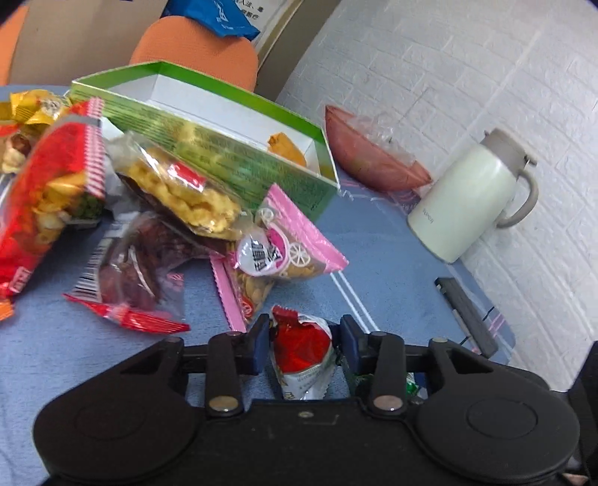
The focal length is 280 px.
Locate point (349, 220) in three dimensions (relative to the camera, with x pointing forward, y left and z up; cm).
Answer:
(36.1, -5.5, 4.8)

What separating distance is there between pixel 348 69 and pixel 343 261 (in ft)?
2.624

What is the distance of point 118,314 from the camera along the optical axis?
0.112 meters

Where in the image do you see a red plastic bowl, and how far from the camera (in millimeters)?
(370, 157), 419 millimeters

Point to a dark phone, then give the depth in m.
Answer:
(467,314), 0.334 m

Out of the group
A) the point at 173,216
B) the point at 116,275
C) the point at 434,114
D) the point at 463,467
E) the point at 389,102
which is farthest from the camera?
the point at 389,102

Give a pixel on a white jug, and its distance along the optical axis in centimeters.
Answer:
[471,198], 38.8 centimeters

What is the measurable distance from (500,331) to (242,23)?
1.005 metres

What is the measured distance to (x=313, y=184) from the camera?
8.83 inches

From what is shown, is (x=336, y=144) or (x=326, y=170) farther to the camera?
(x=336, y=144)

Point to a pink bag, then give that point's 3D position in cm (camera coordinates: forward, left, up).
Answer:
[288,247], at (16.8, 1.1, 0.6)

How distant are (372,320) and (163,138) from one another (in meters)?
0.236

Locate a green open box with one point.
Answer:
(232, 150)

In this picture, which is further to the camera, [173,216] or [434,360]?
[173,216]

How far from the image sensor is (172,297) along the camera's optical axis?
0.496ft

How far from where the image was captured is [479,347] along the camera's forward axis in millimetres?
304

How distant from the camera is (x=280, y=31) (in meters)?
0.776

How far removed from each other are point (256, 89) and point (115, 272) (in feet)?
3.524

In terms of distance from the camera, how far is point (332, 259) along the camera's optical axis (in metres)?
0.184

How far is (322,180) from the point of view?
22.2 centimetres

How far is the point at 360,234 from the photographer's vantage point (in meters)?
0.349

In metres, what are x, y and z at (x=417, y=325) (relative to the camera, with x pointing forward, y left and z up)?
(0.271, -0.116, -0.072)
